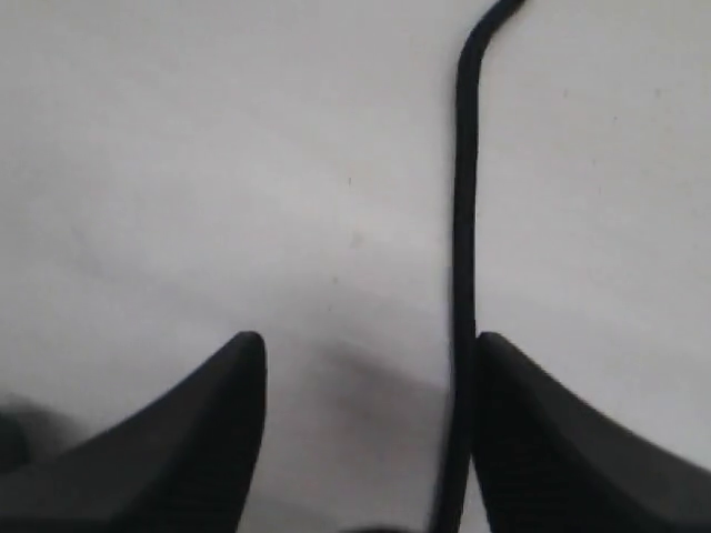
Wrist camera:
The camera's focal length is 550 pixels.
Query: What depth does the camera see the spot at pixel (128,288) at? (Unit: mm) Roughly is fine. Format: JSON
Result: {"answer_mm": 178}
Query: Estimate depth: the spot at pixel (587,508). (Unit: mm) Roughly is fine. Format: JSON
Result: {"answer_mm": 64}
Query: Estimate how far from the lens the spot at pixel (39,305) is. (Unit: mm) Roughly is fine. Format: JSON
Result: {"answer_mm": 177}
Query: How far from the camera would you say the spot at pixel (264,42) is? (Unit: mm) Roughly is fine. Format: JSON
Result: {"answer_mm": 189}
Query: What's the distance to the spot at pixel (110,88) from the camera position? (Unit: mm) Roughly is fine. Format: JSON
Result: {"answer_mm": 186}
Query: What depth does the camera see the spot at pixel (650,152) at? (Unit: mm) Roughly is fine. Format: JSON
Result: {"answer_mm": 188}
